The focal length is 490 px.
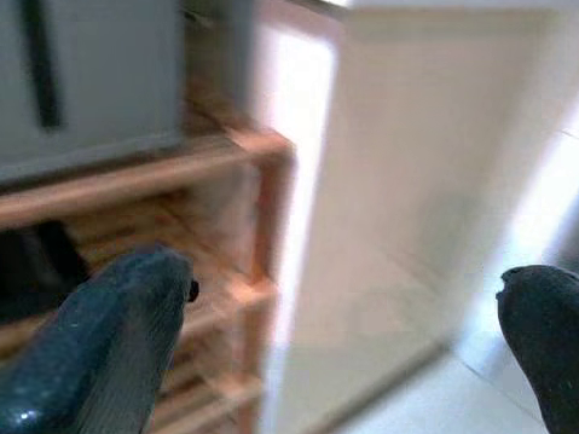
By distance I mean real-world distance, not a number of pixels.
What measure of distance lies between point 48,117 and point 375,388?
76.4 cm

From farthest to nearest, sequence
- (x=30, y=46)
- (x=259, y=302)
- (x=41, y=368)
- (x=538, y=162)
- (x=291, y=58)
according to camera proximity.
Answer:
(x=538, y=162), (x=259, y=302), (x=291, y=58), (x=30, y=46), (x=41, y=368)

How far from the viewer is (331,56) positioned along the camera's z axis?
15.58 inches

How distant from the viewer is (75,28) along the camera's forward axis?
0.302 metres

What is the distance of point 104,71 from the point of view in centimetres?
32.6

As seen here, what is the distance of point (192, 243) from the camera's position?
0.584 m

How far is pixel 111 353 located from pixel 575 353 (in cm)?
6.9

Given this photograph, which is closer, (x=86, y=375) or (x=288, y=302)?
(x=86, y=375)

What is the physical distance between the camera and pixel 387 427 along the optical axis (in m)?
0.862

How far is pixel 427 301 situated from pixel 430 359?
6.94 inches

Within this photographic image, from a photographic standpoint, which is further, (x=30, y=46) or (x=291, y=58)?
(x=291, y=58)

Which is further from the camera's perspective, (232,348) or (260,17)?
(232,348)

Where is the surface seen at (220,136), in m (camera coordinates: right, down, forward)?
(-0.061, -0.073, 0.445)

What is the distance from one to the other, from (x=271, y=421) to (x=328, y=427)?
177mm

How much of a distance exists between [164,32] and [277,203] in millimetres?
201

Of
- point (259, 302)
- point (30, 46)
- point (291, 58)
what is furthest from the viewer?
point (259, 302)

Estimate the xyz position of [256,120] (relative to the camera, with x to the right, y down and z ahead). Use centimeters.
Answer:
(-3.0, -9.0, 45.8)

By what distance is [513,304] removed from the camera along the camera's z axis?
0.091 meters

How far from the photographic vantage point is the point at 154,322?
8.3cm

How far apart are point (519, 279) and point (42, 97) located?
1.003ft

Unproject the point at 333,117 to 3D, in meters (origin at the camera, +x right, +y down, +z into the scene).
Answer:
(0.039, -0.088, 0.436)

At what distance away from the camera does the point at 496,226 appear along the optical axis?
87.3 cm

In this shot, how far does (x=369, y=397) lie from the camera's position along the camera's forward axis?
0.901 meters
